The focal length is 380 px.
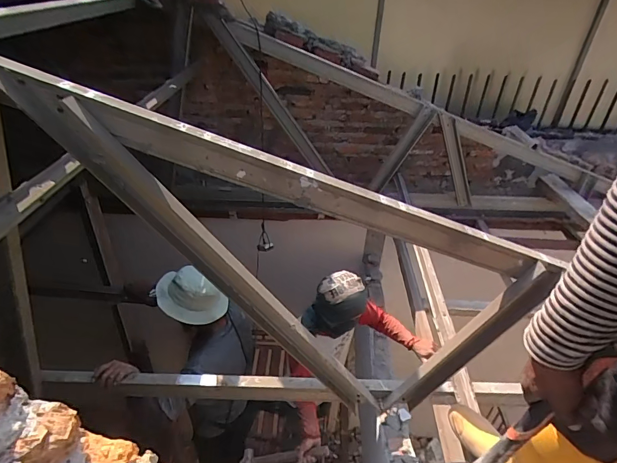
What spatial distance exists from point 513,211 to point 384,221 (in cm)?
189.9

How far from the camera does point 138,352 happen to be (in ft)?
8.07

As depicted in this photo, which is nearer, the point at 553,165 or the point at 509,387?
the point at 509,387

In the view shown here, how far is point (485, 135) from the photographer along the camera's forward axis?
7.437 feet

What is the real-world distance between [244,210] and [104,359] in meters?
1.19

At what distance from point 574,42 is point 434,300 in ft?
5.83

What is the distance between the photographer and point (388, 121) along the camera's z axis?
2.21 m

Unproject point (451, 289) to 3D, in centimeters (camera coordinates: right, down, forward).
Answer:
(67.8, 27.3, 180.6)

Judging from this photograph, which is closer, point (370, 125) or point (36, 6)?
point (36, 6)

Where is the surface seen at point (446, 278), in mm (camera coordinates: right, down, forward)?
(636, 217, 1758)

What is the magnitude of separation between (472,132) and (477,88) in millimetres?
270

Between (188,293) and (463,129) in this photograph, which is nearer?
(188,293)

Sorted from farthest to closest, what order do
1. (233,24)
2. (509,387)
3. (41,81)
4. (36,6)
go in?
(233,24)
(509,387)
(36,6)
(41,81)

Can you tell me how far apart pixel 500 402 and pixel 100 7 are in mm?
1646

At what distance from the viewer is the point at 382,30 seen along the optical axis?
226.8 centimetres

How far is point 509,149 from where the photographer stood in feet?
7.49

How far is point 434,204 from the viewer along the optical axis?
239.8 cm

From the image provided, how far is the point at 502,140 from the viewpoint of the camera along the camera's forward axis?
2274 millimetres

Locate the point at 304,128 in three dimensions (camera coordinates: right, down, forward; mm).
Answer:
(-26, -624, 2303)

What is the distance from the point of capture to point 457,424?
106.5 cm

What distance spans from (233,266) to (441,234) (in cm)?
49.0

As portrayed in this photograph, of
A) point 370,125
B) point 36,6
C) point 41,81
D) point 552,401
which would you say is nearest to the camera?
point 552,401

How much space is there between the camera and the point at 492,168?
2.34m
